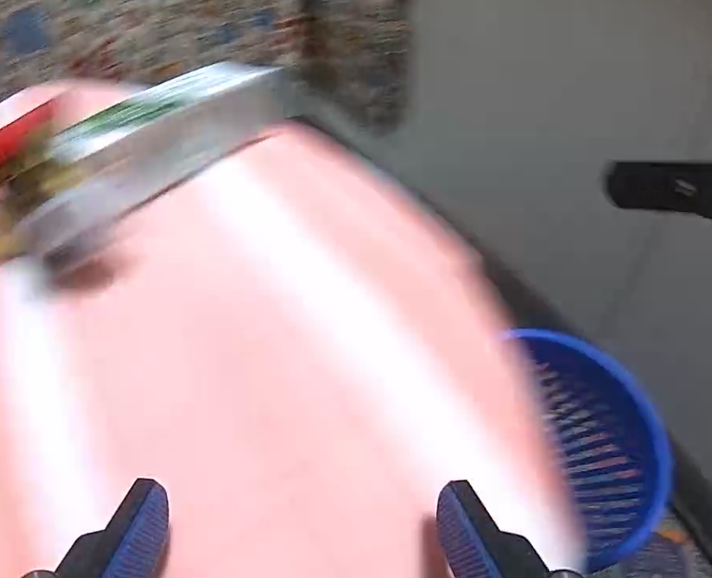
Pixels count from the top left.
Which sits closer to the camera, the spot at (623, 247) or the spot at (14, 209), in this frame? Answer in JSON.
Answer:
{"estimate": "spot at (14, 209)"}
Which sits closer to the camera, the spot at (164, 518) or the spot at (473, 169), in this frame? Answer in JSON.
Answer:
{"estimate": "spot at (164, 518)"}
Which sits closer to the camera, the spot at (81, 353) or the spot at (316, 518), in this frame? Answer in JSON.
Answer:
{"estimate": "spot at (316, 518)"}
